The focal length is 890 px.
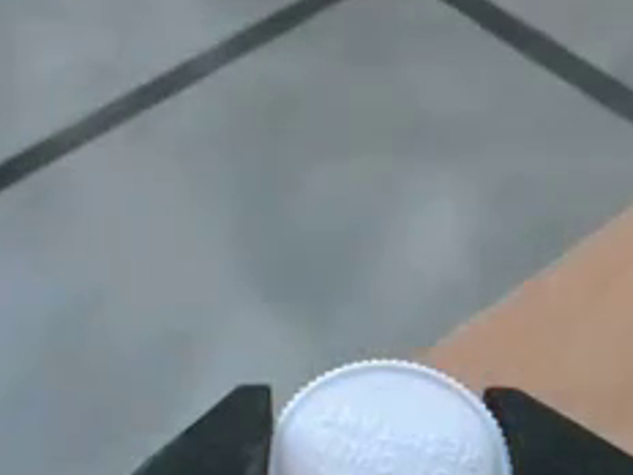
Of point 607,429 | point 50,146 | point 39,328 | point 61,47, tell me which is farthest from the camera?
point 61,47

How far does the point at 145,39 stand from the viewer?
1.892 metres

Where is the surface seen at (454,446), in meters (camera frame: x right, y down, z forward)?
(0.014, 0.022, 0.092)

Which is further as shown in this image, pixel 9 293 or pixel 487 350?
pixel 9 293

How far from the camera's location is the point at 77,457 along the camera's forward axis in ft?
4.202

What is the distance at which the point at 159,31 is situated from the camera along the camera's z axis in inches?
75.04

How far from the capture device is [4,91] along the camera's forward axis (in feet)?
6.062

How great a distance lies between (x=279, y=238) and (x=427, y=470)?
4.607ft

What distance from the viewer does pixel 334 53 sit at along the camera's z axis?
5.852ft

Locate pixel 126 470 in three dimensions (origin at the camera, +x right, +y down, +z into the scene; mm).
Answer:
(-273, 336, 1257)

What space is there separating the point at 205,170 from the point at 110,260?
0.245 metres

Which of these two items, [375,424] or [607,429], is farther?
[607,429]

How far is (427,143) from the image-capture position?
1.591 meters

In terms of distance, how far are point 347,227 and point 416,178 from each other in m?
0.155

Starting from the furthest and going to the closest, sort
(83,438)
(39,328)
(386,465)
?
(39,328) → (83,438) → (386,465)

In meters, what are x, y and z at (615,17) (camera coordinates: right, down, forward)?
(0.583, -0.427, 1.744)

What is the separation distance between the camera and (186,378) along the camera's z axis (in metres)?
1.342

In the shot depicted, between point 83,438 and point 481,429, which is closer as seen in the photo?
point 481,429

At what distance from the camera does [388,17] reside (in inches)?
72.14

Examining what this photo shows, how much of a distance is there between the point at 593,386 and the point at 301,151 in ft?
4.754

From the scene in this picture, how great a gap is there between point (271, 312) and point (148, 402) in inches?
9.26

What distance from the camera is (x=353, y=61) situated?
1.758 meters
